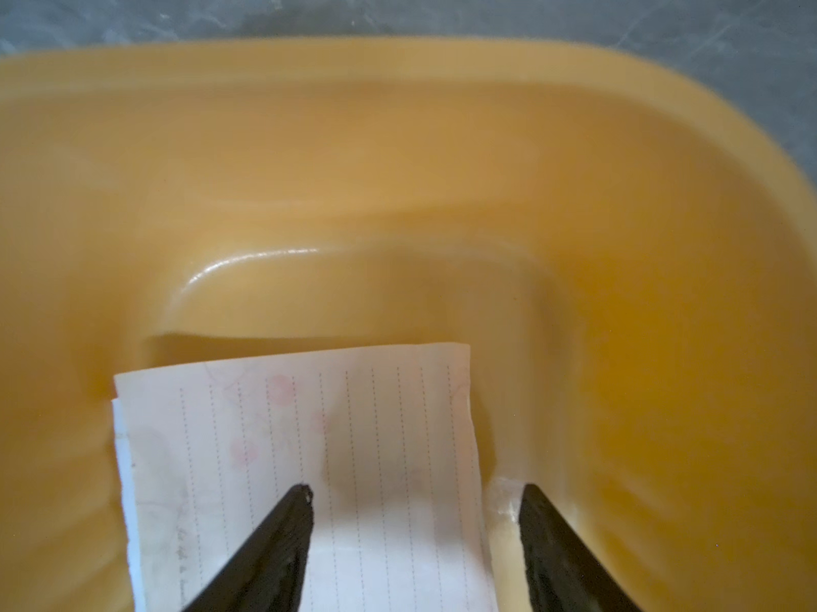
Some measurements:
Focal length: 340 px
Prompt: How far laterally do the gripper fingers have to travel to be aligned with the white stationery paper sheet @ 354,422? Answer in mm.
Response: 17 mm to the left

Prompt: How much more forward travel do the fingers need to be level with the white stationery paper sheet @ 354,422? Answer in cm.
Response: 1.7 cm

